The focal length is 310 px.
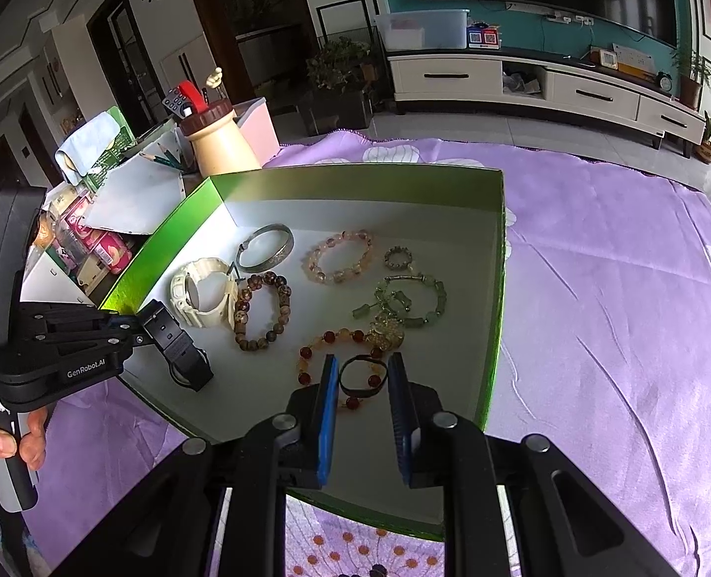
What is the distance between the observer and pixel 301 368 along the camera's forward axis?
19.6 centimetres

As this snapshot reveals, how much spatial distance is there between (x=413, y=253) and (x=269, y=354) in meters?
0.13

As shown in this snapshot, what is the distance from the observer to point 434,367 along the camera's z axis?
177mm

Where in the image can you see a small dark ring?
[364,393]

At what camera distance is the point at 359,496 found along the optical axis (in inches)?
5.42

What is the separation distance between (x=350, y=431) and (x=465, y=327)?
0.320ft

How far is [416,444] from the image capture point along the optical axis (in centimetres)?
7.3

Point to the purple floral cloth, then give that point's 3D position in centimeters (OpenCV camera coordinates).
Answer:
(618, 311), at (19.5, 1.8, 16.4)

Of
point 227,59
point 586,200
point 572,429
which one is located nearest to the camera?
point 572,429

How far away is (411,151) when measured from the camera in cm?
35.6

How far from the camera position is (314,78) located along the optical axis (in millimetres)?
1520

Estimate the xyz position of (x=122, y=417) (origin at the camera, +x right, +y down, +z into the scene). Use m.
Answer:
(-0.210, 0.116, 0.196)

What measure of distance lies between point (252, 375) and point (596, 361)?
23.7cm

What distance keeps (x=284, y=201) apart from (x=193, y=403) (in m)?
0.19

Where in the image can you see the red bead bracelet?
(321,345)

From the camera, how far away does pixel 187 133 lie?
0.25m

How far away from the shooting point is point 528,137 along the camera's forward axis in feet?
3.84

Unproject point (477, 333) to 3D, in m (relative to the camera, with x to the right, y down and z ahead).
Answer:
(0.078, 0.029, 0.184)

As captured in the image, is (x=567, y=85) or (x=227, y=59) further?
(x=227, y=59)
